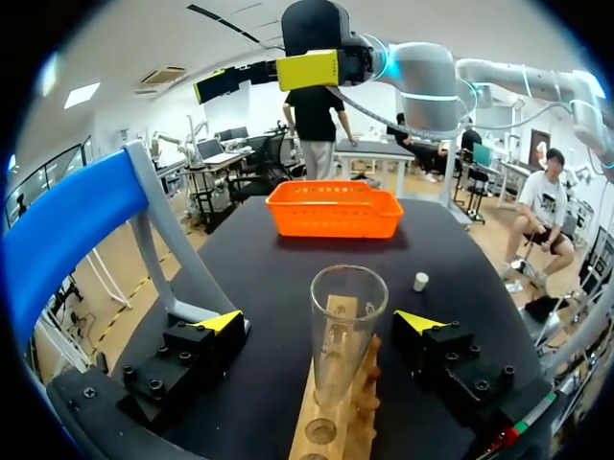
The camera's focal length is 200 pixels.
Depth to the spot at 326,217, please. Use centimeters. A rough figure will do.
About 42cm
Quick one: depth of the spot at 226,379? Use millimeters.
About 193mm
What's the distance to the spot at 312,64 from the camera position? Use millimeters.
About 84mm
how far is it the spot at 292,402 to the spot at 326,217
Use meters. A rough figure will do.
About 0.34m
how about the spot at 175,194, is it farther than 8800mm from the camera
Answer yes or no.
No
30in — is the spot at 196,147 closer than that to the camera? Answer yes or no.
No
